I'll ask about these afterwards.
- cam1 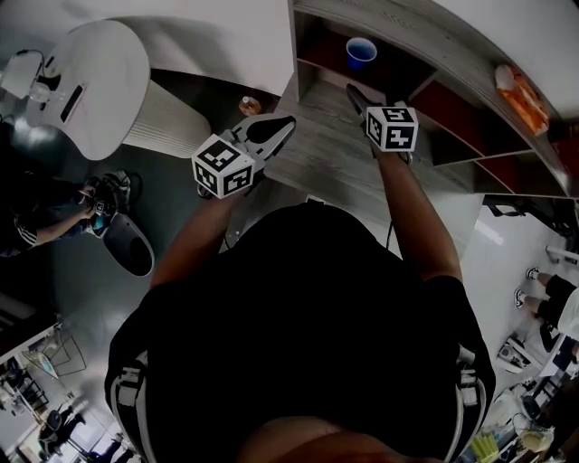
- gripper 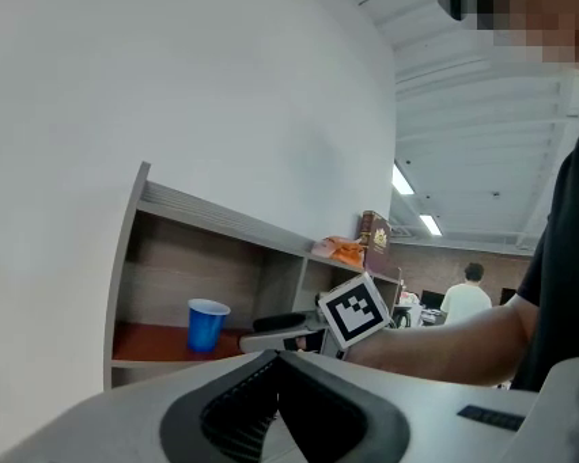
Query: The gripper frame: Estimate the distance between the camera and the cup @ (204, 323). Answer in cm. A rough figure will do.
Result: 29 centimetres
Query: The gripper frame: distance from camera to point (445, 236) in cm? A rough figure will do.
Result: 462 centimetres
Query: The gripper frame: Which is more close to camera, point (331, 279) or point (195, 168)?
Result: point (195, 168)
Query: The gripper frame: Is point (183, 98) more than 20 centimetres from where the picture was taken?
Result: yep
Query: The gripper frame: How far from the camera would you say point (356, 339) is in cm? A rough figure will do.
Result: 21 centimetres
